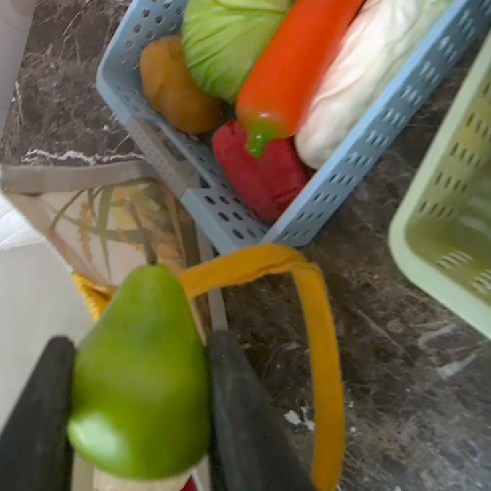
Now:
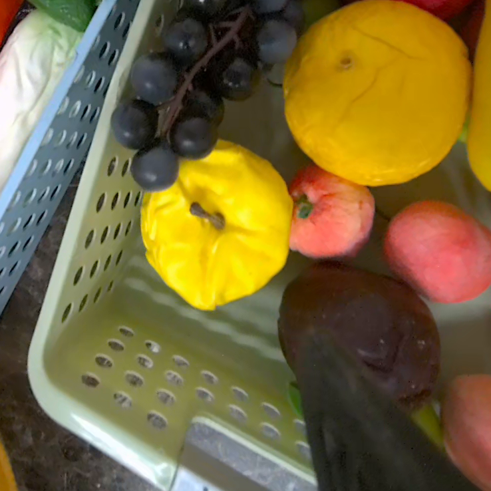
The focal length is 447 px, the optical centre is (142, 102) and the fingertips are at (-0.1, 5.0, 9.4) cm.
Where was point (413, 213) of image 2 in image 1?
out of view
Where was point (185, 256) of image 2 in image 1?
out of view
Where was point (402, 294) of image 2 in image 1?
out of view
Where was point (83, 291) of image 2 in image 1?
[437, 197]
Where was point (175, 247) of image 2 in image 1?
out of view
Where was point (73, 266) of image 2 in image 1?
[438, 168]
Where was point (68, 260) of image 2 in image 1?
[437, 161]
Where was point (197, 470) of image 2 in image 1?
out of view
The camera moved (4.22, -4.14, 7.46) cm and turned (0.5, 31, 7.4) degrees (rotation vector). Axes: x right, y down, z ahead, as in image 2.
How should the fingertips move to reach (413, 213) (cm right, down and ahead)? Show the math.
Match in image 1: out of view, so can't triangulate
Depth ≈ 18.7 cm
Right of the camera ≈ 11.3 cm
Down from the camera ≈ 4.4 cm
Offset = (right, down, depth) - fingertips = (11.3, 4.4, 18.7) - (-0.1, 5.0, 9.4) = (11.4, -0.6, 9.3) cm
If I closed now, would that point be between the fingertips? no
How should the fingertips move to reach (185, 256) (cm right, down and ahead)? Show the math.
Match in image 1: out of view, so can't triangulate
Depth ≈ 17.8 cm
Right of the camera ≈ 1.7 cm
Down from the camera ≈ 5.7 cm
Offset = (right, down, depth) - fingertips = (1.7, 5.7, 17.8) - (-0.1, 5.0, 9.4) = (1.8, 0.7, 8.4) cm
If I closed now, would that point be between the fingertips? no
